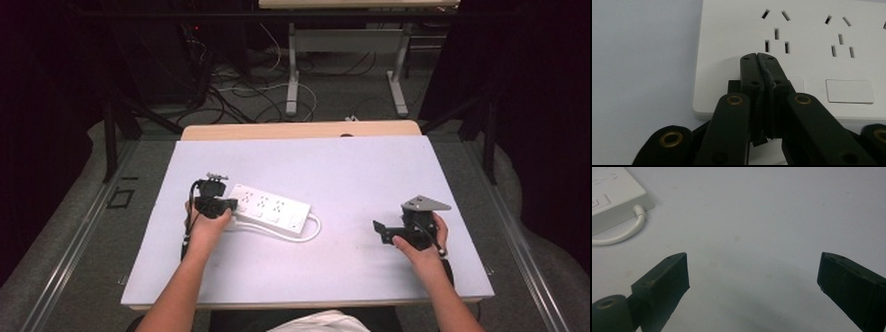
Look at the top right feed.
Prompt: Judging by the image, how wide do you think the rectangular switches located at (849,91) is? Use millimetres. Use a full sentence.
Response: The span of the rectangular switches located at (849,91) from edge to edge is 14 millimetres.

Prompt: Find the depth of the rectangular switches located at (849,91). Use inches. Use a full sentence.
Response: The estimated depth of the rectangular switches located at (849,91) from the camera is 4.6 inches.

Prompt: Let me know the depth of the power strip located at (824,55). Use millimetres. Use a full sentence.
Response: Seen from the camera, the power strip located at (824,55) lies at a depth of 124 millimetres.

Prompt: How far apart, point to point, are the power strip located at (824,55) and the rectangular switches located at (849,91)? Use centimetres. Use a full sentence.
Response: From the power strip located at (824,55) to the rectangular switches located at (849,91) it is 2.6 centimetres.

